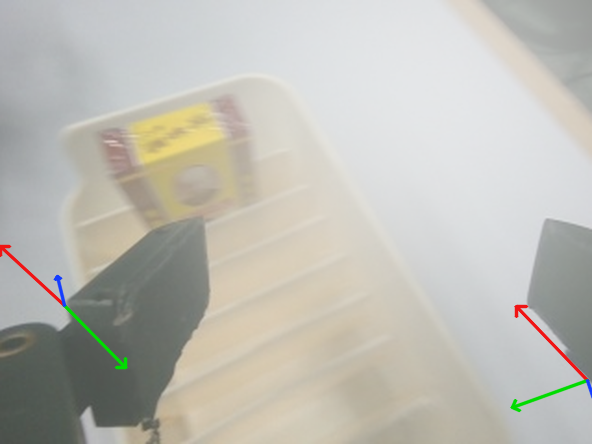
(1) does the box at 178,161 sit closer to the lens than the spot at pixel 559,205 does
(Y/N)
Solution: Y.
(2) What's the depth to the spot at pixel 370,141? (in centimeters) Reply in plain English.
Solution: Judging by eye, the spot at pixel 370,141 is 33.4 cm from the camera.
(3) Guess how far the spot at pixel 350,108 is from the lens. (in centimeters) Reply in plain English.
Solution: Measured from the camera, the spot at pixel 350,108 is 35.1 cm away.
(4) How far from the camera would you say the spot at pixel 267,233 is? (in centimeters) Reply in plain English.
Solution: The distance from the camera to the spot at pixel 267,233 is 23.2 cm.
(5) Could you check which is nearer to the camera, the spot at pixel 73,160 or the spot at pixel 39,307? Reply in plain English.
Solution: Looking at the spot at pixel 73,160 and the spot at pixel 39,307, the camera sits closer to the spot at pixel 73,160.
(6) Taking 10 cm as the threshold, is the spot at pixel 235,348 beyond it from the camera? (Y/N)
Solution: Y.
